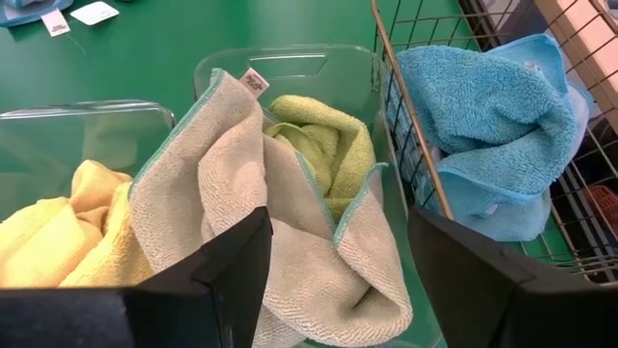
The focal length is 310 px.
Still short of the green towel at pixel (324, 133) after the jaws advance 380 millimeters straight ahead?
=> nope
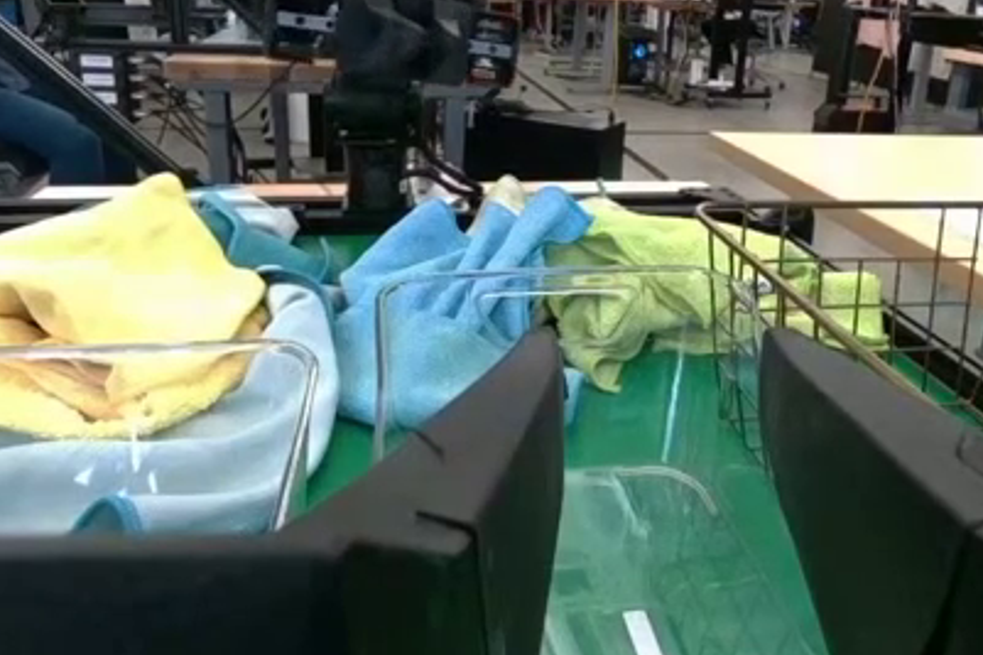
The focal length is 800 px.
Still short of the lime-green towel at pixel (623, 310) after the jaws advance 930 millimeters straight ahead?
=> nope
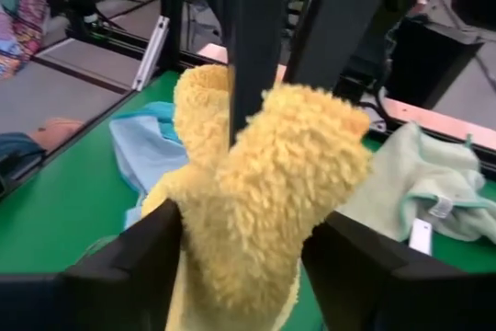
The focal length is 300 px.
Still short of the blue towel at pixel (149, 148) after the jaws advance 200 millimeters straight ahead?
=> yep
